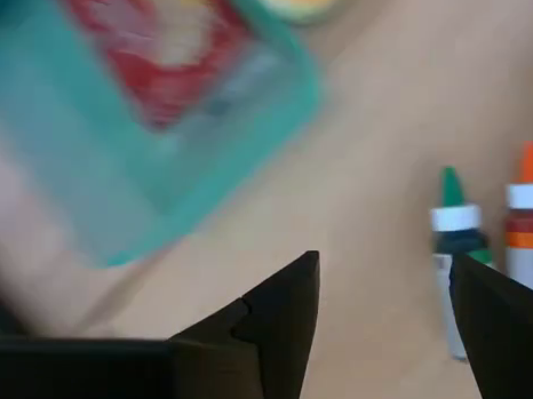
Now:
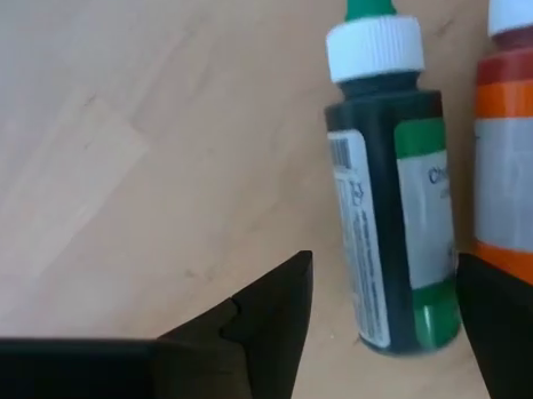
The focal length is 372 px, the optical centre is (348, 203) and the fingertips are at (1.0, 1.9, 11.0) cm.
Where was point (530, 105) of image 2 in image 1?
[530, 244]
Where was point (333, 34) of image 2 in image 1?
[435, 211]
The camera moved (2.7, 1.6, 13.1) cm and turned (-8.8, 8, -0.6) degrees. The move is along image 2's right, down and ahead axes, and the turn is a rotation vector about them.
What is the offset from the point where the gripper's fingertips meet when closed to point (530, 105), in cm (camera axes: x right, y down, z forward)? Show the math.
Match in image 1: (530, 244)
Lens distortion: small
With the camera's turn undone = (530, 244) rotated by (8.8, -8, 0.6) degrees = (468, 187)
Shift in y = 187 − 105 = 82 px
Pixels from centre = 187 − 203 = -16 px
Depth = (focal length × move down − pixels from centre × move ahead) ÷ shift = (372 × 1.6 − (-16) × 13.1) ÷ 82 = (595.2 − (-209.6)) ÷ 82 = 804.8 ÷ 82 = 9.8 cm
Right of the camera = (x − centre x) × depth ÷ focal length = (530 − 348) × 9.8 ÷ 372 = 4.8 cm
Down from the camera = (y − centre y) × depth ÷ focal length = (105 − 203) × 9.8 ÷ 372 = -2.6 cm
Offset = (right, down, depth) − fingertips = (4.8, -2.6, 9.8) − (1.0, 1.9, 11.0) = (3.8, -4.5, -1.2) cm
Would the fingertips close on that exact spot? no
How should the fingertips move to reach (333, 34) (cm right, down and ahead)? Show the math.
Match in image 1: (435, 211)
Lens distortion: small
With the camera's turn undone = (435, 211) rotated by (8.8, -8, 0.6) degrees = (382, 155)
Shift in y = 155 − 34 = 121 px
Pixels from centre = 155 − 203 = -48 px
Depth = (focal length × move down − pixels from centre × move ahead) ÷ shift = (372 × 1.6 − (-48) × 13.1) ÷ 121 = (595.2 − (-628.8)) ÷ 121 = 1224 ÷ 121 = 10.1 cm
Right of the camera = (x − centre x) × depth ÷ focal length = (333 − 348) × 10.1 ÷ 372 = -0.4 cm
Down from the camera = (y − centre y) × depth ÷ focal length = (34 − 203) × 10.1 ÷ 372 = -4.6 cm
Offset = (right, down, depth) − fingertips = (-0.4, -4.6, 10.1) − (1.0, 1.9, 11.0) = (-1.4, -6.5, -0.9) cm
Would the fingertips close on that exact spot? no
